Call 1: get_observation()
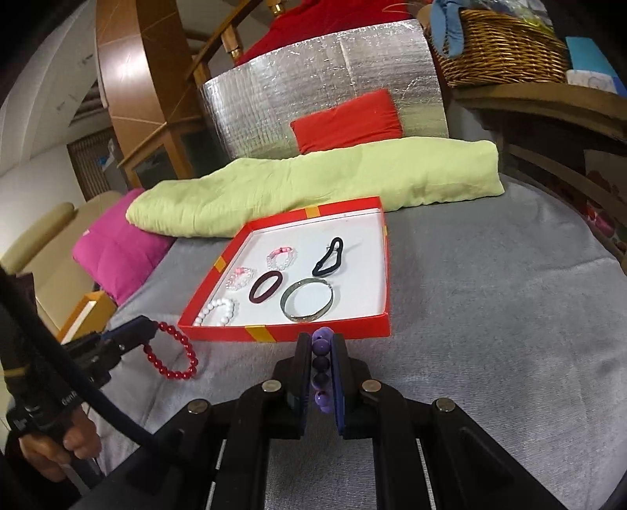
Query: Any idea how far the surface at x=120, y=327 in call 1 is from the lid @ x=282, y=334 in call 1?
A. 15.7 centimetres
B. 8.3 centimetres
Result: A
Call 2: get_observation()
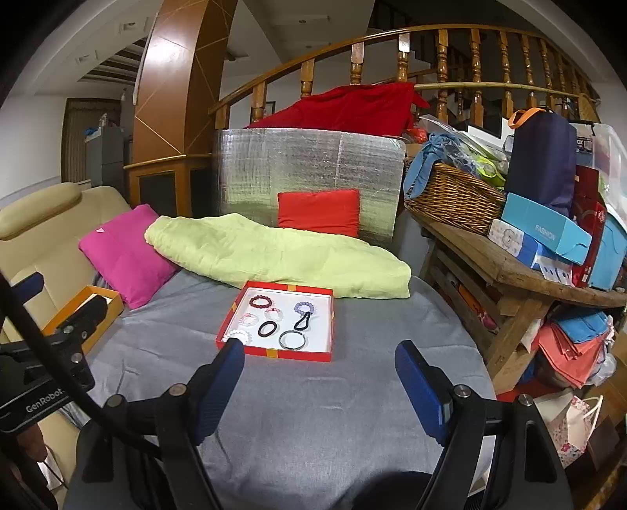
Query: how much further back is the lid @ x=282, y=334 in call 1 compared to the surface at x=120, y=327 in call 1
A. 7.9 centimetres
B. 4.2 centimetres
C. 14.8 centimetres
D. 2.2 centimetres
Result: A
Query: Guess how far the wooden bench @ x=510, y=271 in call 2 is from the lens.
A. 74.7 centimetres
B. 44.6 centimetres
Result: B
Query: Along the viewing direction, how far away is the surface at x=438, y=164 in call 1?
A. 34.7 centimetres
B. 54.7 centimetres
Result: A
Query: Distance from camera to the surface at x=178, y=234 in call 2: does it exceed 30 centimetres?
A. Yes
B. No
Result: A
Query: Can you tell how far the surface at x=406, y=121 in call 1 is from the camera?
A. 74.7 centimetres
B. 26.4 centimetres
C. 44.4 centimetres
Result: A
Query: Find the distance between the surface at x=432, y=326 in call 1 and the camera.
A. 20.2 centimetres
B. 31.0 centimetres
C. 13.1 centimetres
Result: A
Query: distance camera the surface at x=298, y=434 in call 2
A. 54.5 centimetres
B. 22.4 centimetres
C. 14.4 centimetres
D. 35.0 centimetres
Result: D
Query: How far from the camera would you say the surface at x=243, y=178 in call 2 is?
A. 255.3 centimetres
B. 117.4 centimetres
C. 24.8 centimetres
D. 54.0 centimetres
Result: B
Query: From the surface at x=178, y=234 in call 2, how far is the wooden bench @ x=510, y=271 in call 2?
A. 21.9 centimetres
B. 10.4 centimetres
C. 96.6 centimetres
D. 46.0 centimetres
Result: C
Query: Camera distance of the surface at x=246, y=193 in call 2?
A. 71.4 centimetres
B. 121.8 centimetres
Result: B
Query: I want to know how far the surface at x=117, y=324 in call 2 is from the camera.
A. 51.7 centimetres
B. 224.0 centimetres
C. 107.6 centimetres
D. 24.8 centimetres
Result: A
